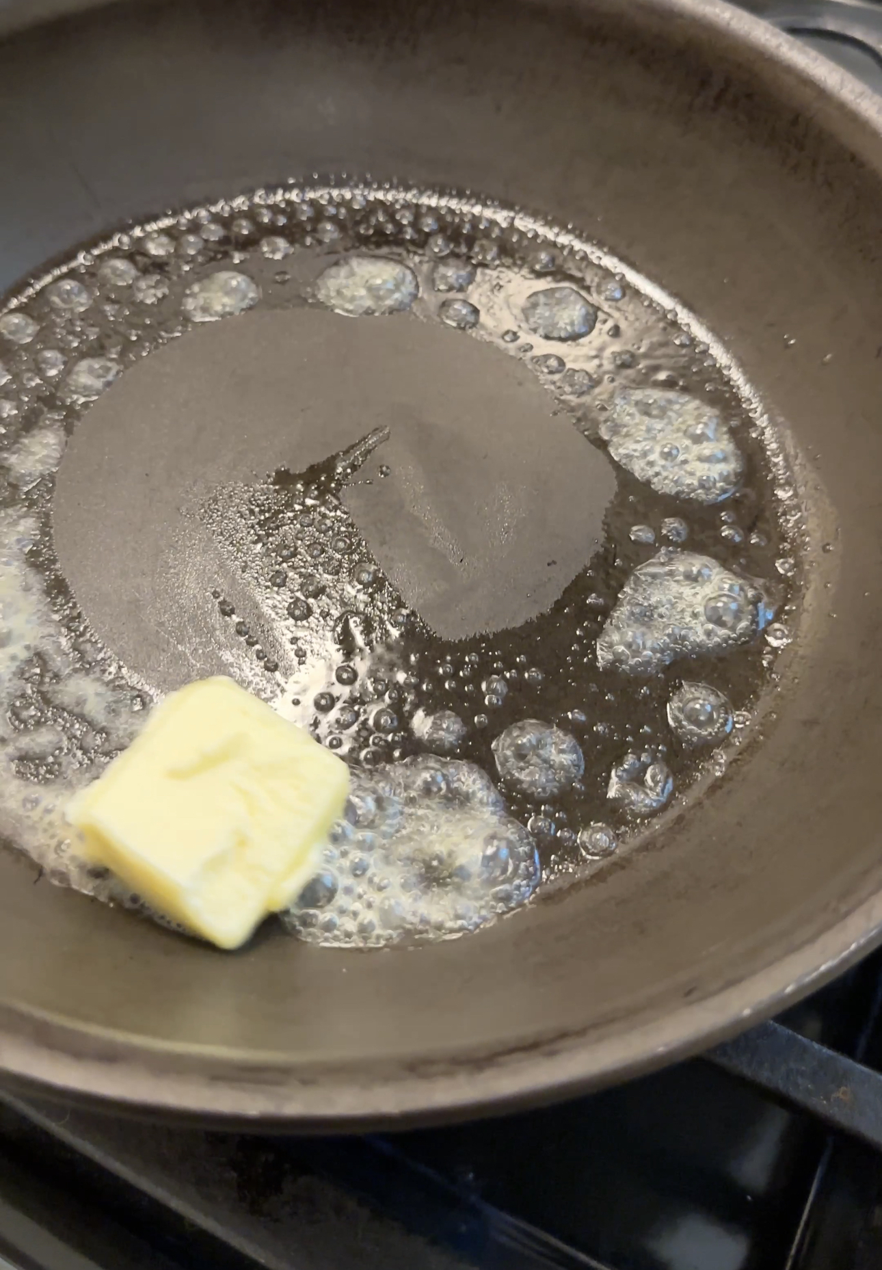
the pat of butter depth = 186 millimeters.
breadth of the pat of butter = 33 millimeters.
